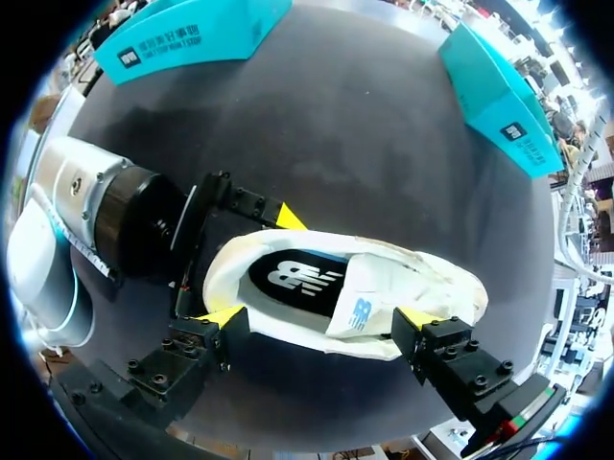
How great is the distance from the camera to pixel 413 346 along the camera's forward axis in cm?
7.4

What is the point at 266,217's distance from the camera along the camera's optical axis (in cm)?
16.3

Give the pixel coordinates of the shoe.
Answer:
[432,278]

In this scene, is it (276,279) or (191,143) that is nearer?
(276,279)

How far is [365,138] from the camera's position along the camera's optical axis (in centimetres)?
23.5

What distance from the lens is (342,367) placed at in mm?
212

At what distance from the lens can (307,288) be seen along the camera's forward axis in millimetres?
173

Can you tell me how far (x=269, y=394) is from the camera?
0.638 feet

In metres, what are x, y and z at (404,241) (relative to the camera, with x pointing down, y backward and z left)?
(0.008, -0.234, -0.103)

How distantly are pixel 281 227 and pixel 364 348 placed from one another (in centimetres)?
11.7

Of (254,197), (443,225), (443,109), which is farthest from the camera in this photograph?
(443,109)

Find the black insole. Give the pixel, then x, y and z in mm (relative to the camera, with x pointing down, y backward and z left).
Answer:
[293, 278], at (36, -169, 24)

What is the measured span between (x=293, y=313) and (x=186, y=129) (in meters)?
0.26

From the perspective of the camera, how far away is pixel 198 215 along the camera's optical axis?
0.460 ft

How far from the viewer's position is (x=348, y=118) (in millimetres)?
234

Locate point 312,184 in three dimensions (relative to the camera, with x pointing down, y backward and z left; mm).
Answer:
(-57, -220, 9)

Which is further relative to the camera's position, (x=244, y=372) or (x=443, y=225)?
(x=443, y=225)

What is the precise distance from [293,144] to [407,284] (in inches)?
7.57

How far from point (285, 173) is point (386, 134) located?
14.8cm
